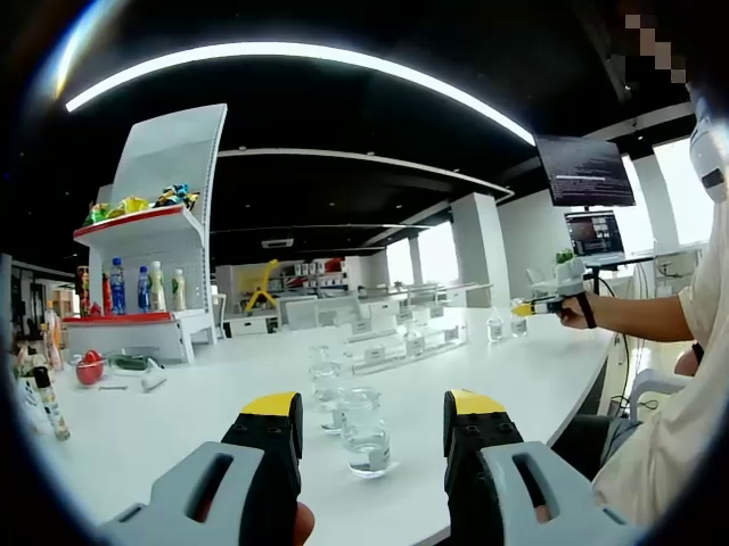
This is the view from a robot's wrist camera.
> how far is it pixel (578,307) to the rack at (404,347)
Roughly 0.409 m in a straight line.
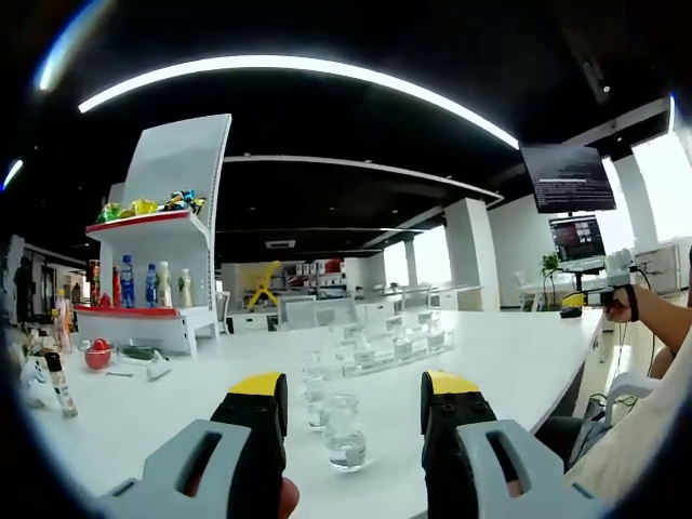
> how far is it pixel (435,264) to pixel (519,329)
Roughly 5.439 m in a straight line.
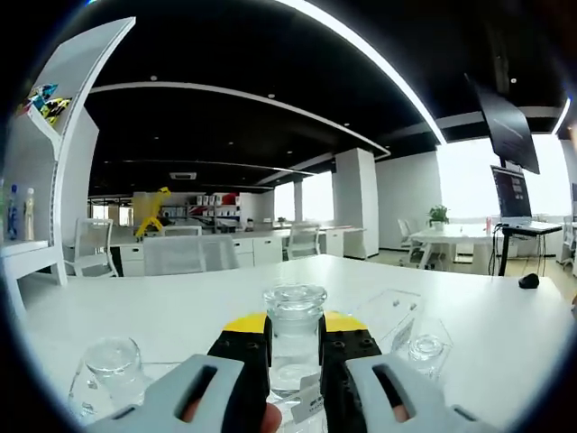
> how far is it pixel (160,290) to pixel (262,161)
Roughly 4.772 m in a straight line.
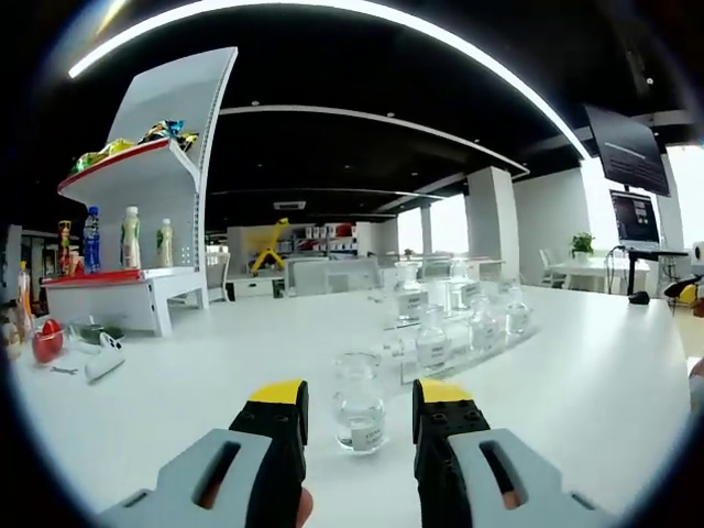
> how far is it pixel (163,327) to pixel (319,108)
Roughly 2.829 m in a straight line.
